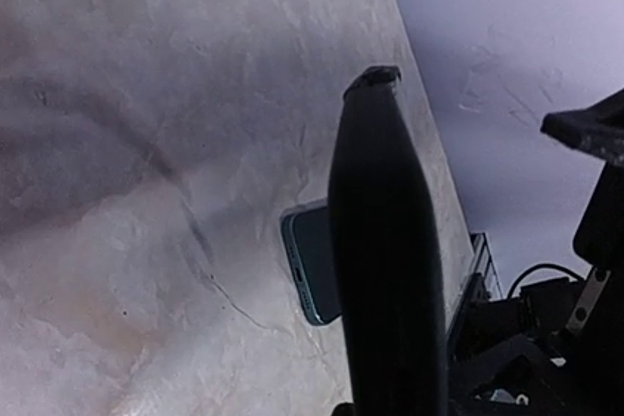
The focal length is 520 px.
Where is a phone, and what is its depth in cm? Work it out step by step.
Position in the image: (306, 229)
Edges: (303, 210), (317, 324)
Size in the image = sqrt((317 - 303)^2 + (324 - 210)^2) = 115 px
Real size: about 7.0 cm
Depth = focal length * real size / size in the image = 520 * 7.0 / 115 = 31.7 cm
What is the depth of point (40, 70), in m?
0.168
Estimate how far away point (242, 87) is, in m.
0.299
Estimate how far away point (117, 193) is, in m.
0.194
